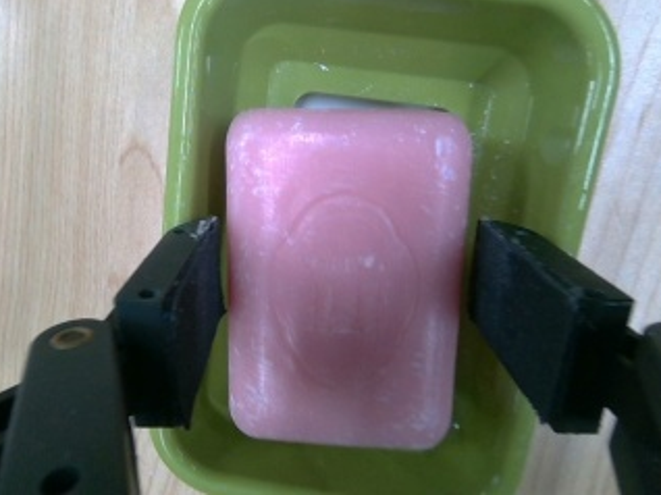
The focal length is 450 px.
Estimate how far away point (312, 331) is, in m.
0.084
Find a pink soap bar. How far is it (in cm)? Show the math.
Pixel: (348, 177)
Edges: (349, 111), (349, 444)
Span in the image = 444 − 111 = 333 px
Physical span ≈ 6.3 cm
Depth = focal length × physical span / span in the image = 450 × 6.3 / 333 = 8.5 cm
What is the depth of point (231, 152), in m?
0.083
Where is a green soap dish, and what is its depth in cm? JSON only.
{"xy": [501, 59], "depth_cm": 10.8}
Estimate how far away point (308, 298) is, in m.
0.083
